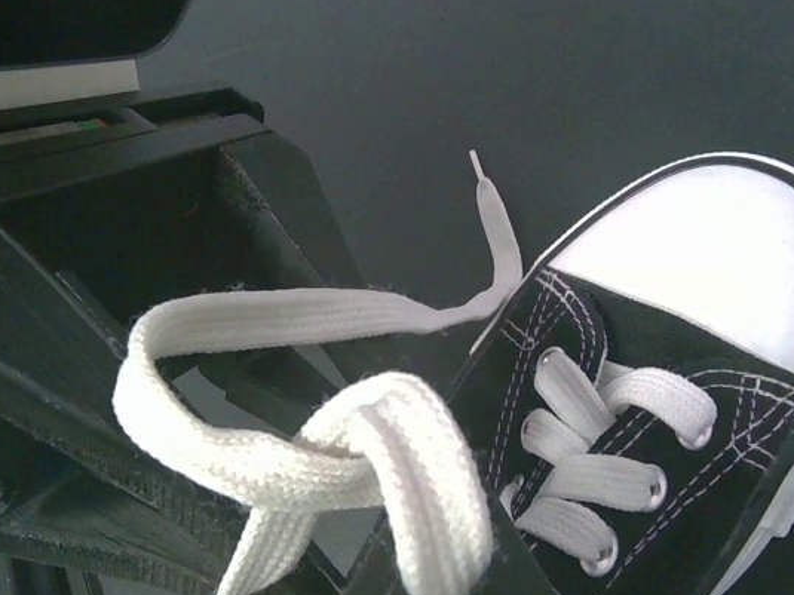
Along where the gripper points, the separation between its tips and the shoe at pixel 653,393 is 31 millimeters.
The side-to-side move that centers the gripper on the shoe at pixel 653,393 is 43 millimeters to the right.
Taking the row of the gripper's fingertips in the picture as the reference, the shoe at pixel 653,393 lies above it.
